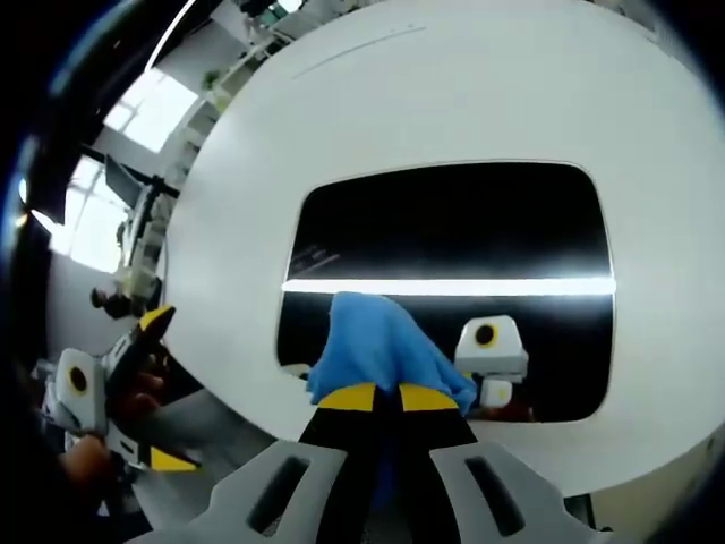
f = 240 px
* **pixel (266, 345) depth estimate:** 19.1cm.
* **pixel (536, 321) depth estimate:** 10.5cm.
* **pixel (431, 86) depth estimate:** 18.2cm.
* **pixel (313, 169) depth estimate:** 21.9cm.
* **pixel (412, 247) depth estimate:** 14.6cm.
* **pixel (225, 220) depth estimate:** 28.5cm.
